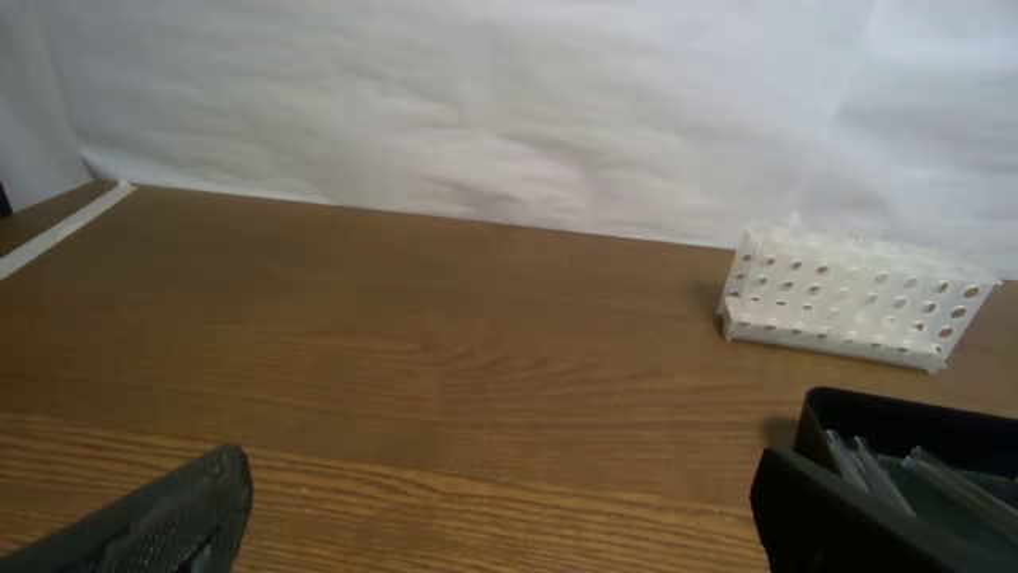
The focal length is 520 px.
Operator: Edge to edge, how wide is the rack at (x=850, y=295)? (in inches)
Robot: 4.0 in
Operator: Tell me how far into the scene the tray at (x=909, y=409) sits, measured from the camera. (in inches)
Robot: 13.0 in
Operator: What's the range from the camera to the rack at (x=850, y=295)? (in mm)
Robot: 437 mm
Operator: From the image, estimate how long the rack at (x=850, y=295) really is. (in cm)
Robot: 19.8 cm
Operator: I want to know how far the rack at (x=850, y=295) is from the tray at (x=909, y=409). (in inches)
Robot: 5.3 in
